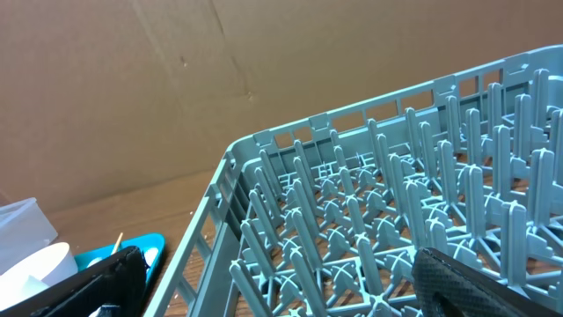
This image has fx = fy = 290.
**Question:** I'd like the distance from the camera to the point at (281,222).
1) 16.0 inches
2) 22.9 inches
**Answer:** 1

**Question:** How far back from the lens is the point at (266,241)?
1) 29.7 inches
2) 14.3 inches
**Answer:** 2

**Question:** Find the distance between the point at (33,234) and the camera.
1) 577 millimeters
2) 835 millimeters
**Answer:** 1

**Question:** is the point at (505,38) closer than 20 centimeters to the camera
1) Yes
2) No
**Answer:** 2

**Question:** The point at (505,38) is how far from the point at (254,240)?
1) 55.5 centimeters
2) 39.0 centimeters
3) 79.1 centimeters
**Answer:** 1

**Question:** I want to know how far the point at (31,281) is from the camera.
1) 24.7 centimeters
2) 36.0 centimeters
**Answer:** 2

